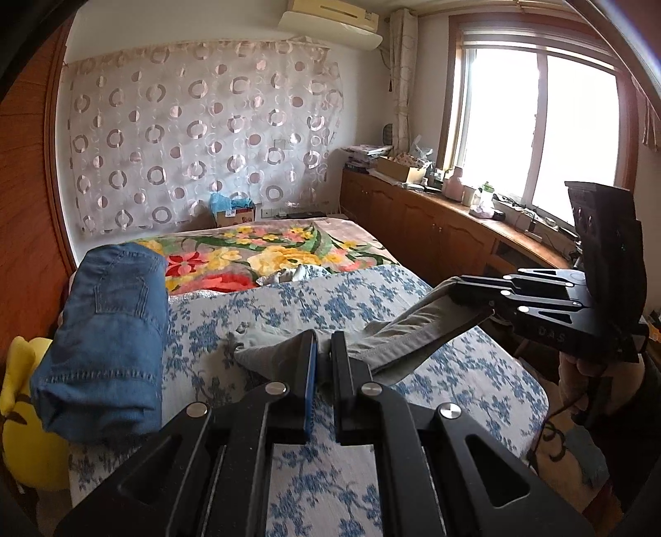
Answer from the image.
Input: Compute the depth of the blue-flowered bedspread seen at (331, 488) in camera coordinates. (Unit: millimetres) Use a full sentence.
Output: From where the picture was taken, the blue-flowered bedspread seen at (331, 488) is about 180mm away.
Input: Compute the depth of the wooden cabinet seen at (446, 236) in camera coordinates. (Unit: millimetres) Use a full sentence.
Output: From where the picture was taken, the wooden cabinet seen at (446, 236) is about 1346mm away.
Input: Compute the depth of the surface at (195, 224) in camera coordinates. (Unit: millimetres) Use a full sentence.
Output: From where the picture was taken, the surface at (195, 224) is about 1733mm away.
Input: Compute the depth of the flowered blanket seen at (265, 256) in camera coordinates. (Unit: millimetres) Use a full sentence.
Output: From where the picture was taken, the flowered blanket seen at (265, 256) is about 1029mm away.
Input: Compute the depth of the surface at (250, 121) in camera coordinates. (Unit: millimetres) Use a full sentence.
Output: From where the picture was taken, the surface at (250, 121) is about 1525mm away.
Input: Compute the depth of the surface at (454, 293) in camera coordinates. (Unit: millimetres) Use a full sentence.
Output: From where the picture was taken, the surface at (454, 293) is about 171mm away.
